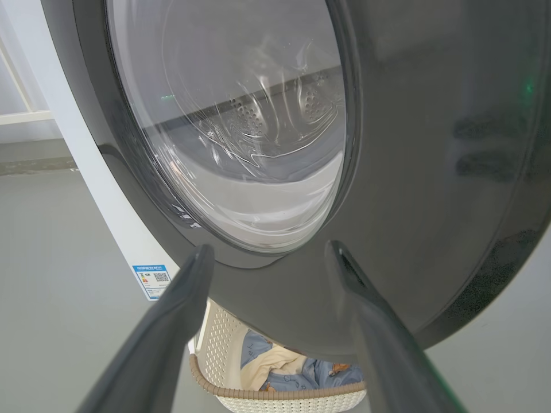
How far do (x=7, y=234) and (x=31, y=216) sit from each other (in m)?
0.09

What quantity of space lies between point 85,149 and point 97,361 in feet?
1.29

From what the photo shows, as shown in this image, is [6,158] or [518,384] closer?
[518,384]

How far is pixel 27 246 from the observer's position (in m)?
0.82

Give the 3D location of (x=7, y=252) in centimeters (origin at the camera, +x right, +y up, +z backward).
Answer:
(-77.2, -13.4, -80.0)

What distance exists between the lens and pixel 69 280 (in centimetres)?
69.7

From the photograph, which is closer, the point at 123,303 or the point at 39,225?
the point at 123,303

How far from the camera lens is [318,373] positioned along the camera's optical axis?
1.466 ft

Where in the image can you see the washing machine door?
[457, 171]

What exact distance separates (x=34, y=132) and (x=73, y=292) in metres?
1.06

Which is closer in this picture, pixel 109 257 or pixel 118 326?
pixel 118 326

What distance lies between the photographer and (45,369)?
51.7cm

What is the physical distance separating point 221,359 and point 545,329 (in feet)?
1.97

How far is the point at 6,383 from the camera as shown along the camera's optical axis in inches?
19.60

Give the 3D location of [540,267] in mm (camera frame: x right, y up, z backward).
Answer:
(614, -141, -634)

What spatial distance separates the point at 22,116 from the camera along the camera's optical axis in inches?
45.60

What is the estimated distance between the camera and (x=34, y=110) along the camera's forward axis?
45.72 inches

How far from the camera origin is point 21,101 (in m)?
1.14
